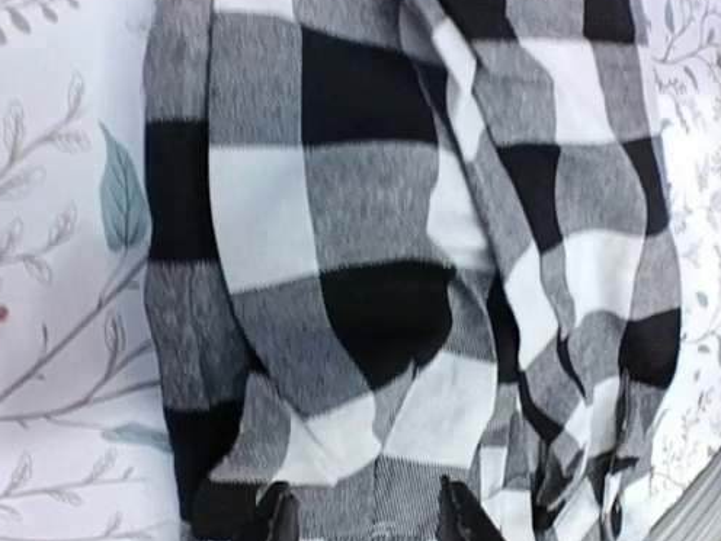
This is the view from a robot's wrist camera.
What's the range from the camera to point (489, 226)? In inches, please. 5.7 inches.
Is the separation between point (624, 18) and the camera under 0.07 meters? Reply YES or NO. NO.
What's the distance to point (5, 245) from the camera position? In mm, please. 110 millimeters.
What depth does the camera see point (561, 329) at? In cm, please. 17.5 centimeters.
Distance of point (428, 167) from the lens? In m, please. 0.132 meters.
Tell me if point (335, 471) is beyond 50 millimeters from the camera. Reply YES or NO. YES.
